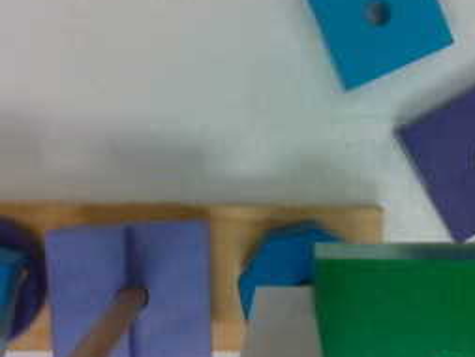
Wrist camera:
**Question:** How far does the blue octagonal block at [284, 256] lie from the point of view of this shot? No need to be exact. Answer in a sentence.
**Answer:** The depth of the blue octagonal block at [284, 256] is 31 centimetres.

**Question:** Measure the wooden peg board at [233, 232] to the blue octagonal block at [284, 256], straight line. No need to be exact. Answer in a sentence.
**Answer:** Measured in 3D, the distance from the wooden peg board at [233, 232] to the blue octagonal block at [284, 256] is 4 centimetres.

